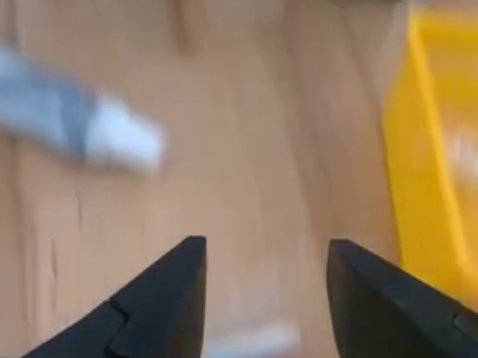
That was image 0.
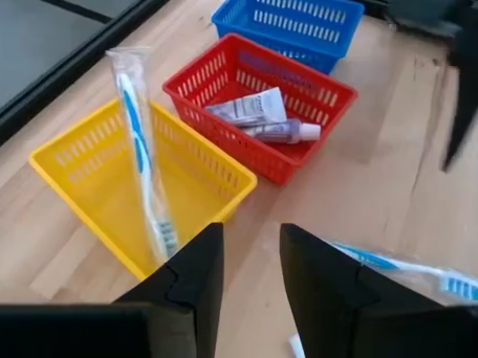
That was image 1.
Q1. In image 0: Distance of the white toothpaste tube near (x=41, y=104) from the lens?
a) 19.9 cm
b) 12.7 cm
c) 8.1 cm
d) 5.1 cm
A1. a

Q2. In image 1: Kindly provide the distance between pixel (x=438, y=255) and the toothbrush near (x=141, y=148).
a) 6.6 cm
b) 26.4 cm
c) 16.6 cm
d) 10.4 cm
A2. b

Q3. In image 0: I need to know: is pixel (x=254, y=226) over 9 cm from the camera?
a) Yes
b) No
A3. a

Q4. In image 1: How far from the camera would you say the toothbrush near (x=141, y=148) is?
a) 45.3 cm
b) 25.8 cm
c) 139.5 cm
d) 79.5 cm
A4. b

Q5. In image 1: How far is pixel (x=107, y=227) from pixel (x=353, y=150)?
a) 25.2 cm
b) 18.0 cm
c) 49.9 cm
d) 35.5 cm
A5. a

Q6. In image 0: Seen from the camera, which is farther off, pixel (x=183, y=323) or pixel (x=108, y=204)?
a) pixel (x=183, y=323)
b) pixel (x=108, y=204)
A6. b

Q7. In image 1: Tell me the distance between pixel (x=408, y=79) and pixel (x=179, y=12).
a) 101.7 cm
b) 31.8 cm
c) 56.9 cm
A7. b

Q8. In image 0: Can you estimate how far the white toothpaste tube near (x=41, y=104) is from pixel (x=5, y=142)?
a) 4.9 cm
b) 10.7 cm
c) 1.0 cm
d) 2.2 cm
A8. d

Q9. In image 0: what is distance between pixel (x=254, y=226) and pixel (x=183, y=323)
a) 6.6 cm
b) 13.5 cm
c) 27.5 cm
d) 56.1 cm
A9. b

